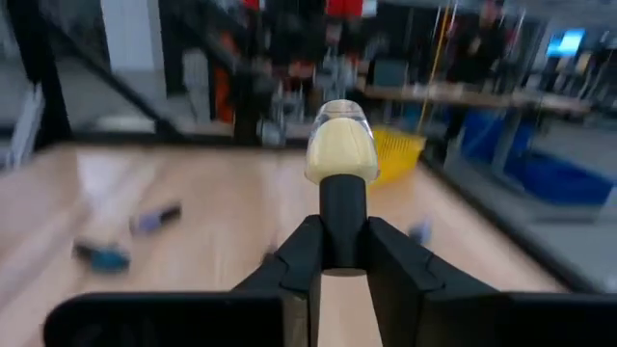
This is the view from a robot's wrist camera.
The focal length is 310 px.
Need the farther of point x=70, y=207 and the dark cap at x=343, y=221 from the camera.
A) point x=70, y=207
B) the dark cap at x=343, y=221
A
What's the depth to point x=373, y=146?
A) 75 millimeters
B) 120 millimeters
B
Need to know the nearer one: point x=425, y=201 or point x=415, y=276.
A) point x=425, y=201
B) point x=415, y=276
B
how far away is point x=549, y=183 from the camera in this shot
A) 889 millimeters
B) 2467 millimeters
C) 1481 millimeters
B
